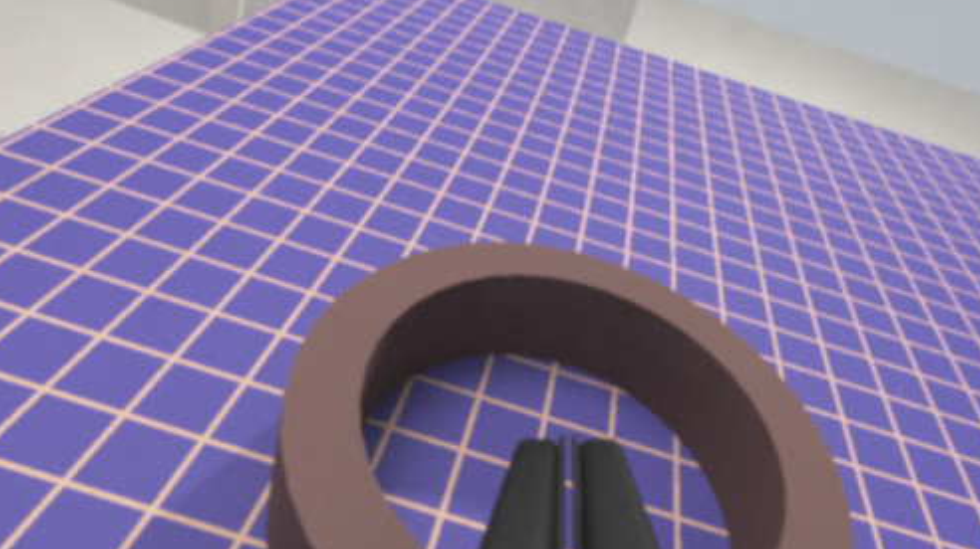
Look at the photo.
Report the distance the roll of tape @ x=590, y=329 lies ahead of the fingertips along the gripper's heading.
5.9 centimeters.

To aim at the roll of tape @ x=590, y=329, where should the TCP go, across and up or down?
Right: 0.5 centimeters, up: 0.1 centimeters.

How far would the fingers have to move in a straight line to touch the point at x=10, y=191?
14.9 centimeters.

How far ahead of the fingertips, along the gripper's axis, is the point at x=636, y=370?
5.9 centimeters.

Quick one: lateral offset from the jaws to the point at x=636, y=370?
Right: 1.6 centimeters.

